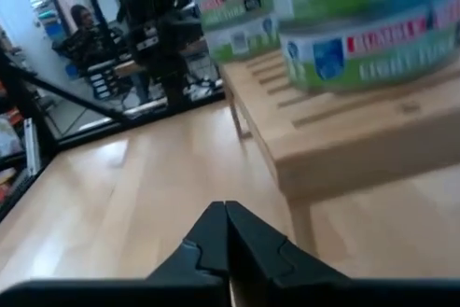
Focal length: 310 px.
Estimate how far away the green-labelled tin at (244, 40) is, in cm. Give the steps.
Physical size ≈ 3.1 cm
Opposite edges: (239, 24), (249, 57)
Size in pixels = √((249 − 239)² + (57 − 24)²) = 34 px
Distance from the camera = focal length × physical size / size in pixels = 310 × 3.1 / 34 = 28.3 cm
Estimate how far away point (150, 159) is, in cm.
62.6
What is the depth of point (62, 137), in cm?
83.5
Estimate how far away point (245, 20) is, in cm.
27.5
